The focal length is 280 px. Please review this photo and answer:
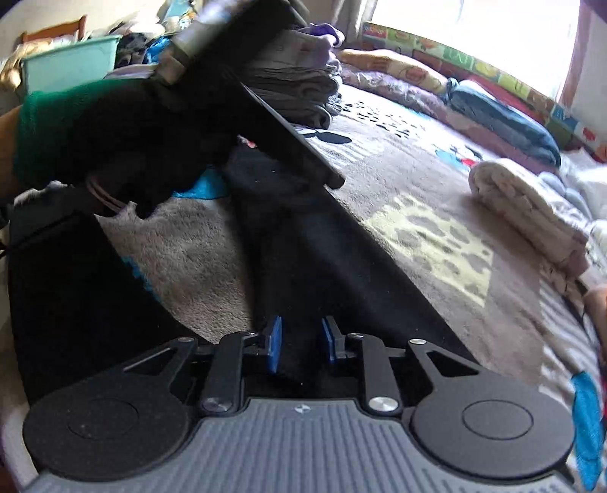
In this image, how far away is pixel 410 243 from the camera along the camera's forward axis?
258 mm

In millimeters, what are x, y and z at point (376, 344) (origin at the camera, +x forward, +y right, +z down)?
(88, 25, 29)

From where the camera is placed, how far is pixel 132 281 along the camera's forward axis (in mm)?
158

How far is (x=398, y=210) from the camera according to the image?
0.301 meters

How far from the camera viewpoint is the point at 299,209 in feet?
0.805

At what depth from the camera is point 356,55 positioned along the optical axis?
112.2 centimetres

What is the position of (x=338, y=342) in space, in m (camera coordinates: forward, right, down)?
(0.099, 0.014, 0.031)

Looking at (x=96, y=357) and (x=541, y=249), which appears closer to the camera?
(x=96, y=357)

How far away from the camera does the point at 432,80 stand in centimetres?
96.5

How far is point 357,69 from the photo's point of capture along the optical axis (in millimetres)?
1115

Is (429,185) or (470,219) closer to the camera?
(470,219)

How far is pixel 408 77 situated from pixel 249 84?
940 millimetres

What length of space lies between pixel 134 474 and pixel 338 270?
0.180m

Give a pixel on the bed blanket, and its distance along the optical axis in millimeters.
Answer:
[425, 189], 360 millimeters

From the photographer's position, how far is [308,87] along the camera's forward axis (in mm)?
438

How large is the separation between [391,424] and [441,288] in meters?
0.198

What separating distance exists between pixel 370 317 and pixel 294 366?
0.054 meters

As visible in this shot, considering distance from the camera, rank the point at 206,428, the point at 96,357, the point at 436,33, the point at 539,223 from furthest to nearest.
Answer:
the point at 436,33 > the point at 539,223 > the point at 96,357 > the point at 206,428
